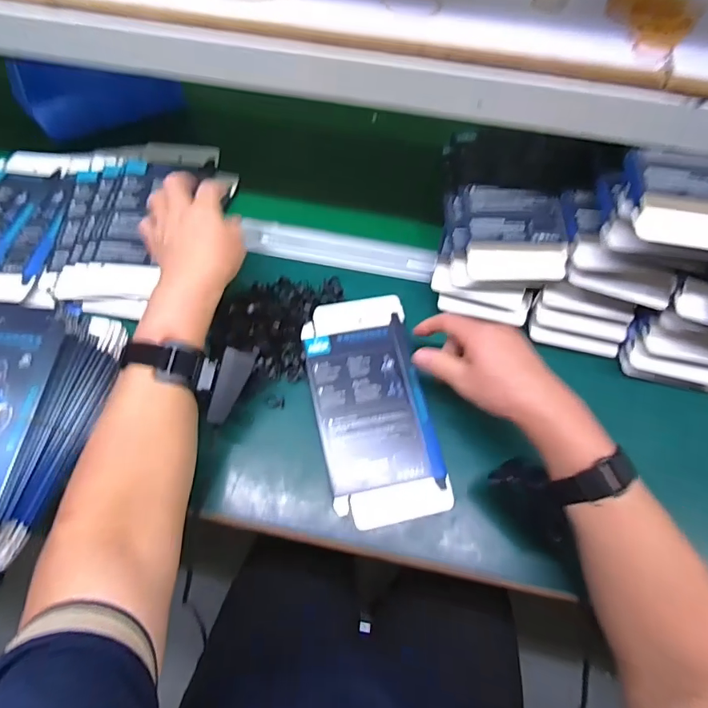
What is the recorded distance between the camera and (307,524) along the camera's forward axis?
0.408 m

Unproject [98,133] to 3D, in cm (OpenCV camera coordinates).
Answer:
(-34.8, -30.1, 61.0)

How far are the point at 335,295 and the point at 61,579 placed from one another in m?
0.339

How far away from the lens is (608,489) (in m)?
0.323

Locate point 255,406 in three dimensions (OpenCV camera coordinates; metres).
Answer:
(-0.098, 0.053, 0.449)

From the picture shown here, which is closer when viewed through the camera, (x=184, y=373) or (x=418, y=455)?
(x=184, y=373)

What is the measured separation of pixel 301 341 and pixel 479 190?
241 millimetres

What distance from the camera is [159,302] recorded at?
0.383 m

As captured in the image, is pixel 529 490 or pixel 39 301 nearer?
pixel 529 490

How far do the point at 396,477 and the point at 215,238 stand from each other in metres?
0.278

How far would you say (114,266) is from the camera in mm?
479

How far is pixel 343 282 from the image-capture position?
51.4 cm

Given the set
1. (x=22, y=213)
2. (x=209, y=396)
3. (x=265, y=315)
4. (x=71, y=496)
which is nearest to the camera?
(x=71, y=496)

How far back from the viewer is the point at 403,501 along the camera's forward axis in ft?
1.351

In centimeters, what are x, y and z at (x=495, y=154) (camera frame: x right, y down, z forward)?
(15.5, -22.0, 49.2)

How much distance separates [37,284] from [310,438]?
34.5cm

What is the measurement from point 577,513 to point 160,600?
1.016 feet

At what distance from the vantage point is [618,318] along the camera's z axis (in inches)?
18.03

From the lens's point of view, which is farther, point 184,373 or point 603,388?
point 603,388

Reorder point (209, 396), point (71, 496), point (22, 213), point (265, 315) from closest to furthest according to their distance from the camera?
point (71, 496) < point (209, 396) < point (265, 315) < point (22, 213)

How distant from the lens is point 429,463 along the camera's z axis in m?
0.426

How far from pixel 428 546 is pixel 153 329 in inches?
11.91

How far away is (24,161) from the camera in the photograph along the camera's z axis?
0.577 metres
